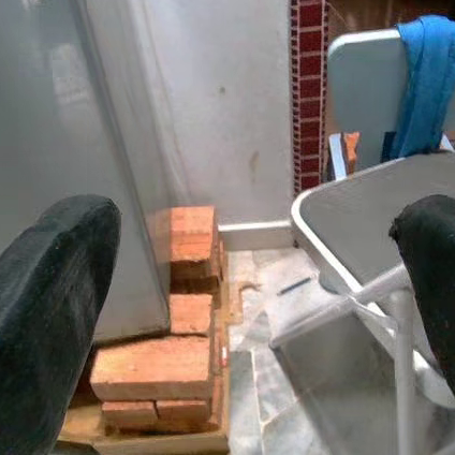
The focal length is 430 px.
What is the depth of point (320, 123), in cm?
99.6
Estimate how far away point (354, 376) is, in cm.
90.1
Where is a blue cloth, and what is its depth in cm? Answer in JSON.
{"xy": [437, 42], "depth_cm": 66.0}
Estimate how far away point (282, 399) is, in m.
0.883
